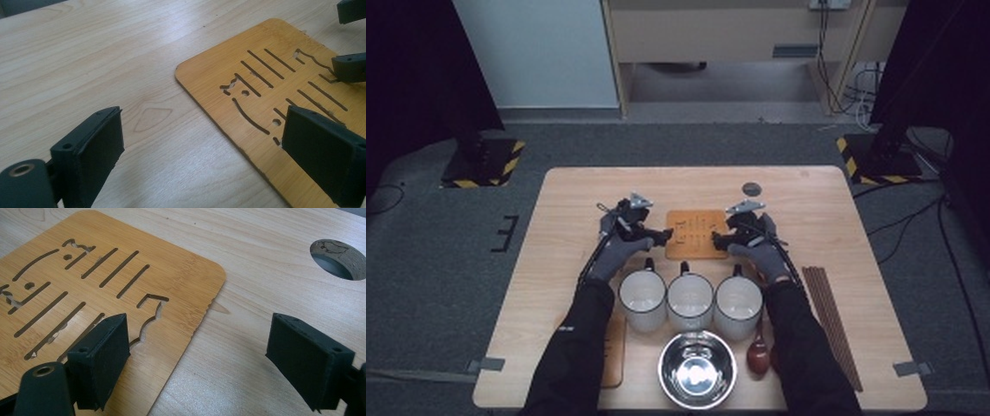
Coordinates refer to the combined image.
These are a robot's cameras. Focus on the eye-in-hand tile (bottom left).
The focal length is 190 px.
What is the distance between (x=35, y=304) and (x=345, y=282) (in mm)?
222

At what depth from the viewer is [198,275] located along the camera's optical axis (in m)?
0.134

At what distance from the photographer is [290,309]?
12.8 centimetres

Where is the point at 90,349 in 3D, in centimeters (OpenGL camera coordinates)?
(-3.0, -1.2, -6.1)

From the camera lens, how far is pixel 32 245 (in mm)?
140

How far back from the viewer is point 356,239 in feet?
0.580

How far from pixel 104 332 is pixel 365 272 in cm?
20.3

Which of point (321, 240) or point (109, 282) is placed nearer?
point (109, 282)

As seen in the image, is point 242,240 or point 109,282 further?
point 242,240

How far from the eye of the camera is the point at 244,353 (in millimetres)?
109

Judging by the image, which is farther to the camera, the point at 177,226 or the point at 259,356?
the point at 177,226

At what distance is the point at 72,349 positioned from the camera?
2.38 inches

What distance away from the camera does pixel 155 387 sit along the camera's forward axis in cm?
9.5

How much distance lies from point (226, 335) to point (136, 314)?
0.056m

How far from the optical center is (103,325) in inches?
3.01

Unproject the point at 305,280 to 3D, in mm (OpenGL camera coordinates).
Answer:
(96, 24, -144)

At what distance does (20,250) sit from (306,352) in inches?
7.42

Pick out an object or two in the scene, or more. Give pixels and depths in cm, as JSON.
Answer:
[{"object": "mat", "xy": [86, 272], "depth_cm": 12.9}]
